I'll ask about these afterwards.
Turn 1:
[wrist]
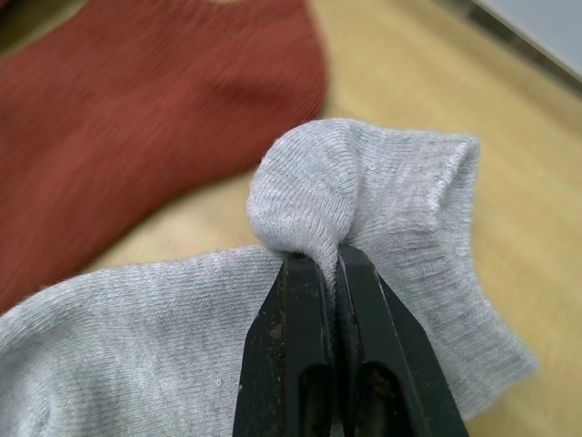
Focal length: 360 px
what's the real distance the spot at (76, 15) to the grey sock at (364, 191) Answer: 132 millimetres
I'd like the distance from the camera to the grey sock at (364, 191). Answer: 107 millimetres
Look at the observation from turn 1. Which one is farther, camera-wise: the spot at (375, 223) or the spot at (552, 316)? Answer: the spot at (552, 316)
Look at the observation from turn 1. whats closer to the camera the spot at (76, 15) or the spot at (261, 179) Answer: the spot at (261, 179)
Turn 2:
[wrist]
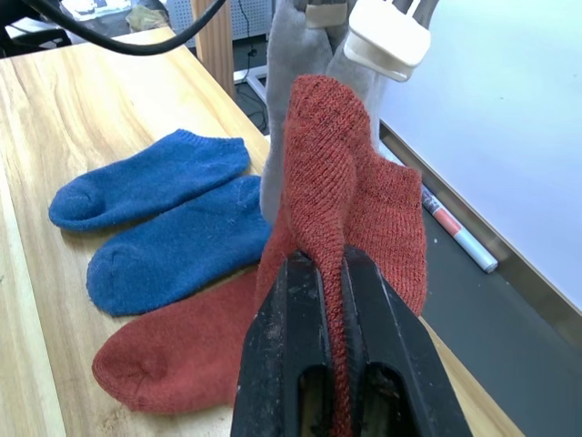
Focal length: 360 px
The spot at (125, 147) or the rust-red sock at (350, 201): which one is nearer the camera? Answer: the rust-red sock at (350, 201)
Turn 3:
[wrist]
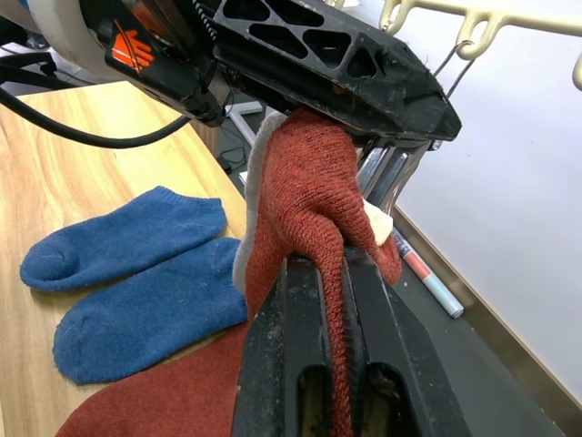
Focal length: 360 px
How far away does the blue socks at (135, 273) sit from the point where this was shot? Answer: 313 millimetres
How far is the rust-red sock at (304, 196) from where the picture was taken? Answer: 86 millimetres
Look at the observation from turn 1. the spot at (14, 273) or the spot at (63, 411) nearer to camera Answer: the spot at (63, 411)
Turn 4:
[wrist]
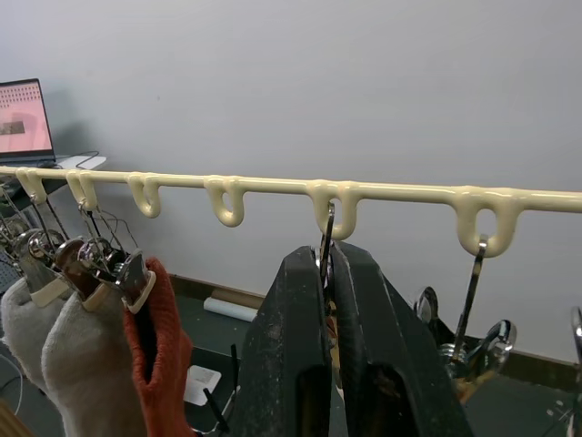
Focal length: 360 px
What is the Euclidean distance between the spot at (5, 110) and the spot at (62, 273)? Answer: 1177 millimetres
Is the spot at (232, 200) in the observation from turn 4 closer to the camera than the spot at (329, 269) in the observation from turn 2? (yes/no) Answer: no
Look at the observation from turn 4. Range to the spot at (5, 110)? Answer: 1027 millimetres
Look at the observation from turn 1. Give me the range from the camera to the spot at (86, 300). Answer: 92 millimetres
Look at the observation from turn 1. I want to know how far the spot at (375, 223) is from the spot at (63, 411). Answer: 92 millimetres
